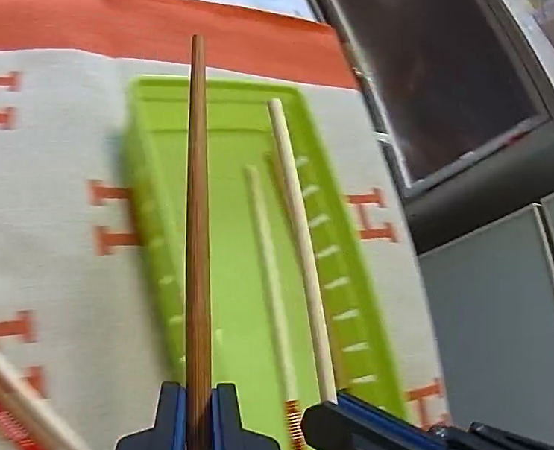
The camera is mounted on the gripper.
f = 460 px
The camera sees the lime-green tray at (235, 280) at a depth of 26.6cm.
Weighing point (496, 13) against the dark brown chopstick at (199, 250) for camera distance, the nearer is the dark brown chopstick at (199, 250).
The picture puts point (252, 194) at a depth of 29.5cm.
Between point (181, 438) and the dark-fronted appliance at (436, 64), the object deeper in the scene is the dark-fronted appliance at (436, 64).
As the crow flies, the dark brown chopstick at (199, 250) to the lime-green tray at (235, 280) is 14.1cm.
